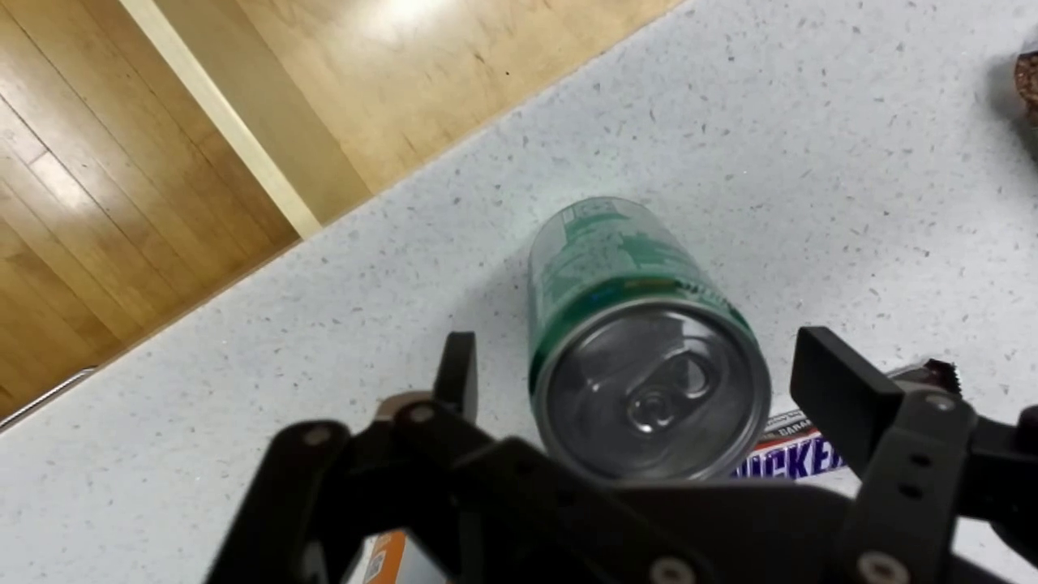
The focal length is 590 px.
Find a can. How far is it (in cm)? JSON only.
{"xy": [650, 384], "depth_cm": 14.0}
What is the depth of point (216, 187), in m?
1.100
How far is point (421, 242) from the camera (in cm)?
22.4
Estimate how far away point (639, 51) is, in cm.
20.3
